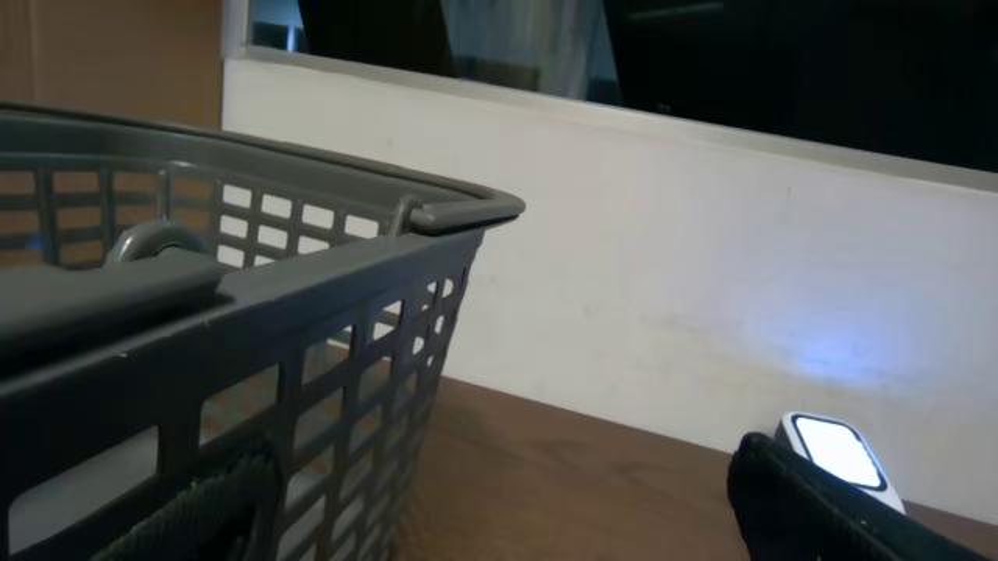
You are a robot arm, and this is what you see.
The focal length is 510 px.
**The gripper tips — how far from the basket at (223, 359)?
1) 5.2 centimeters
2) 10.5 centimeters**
1

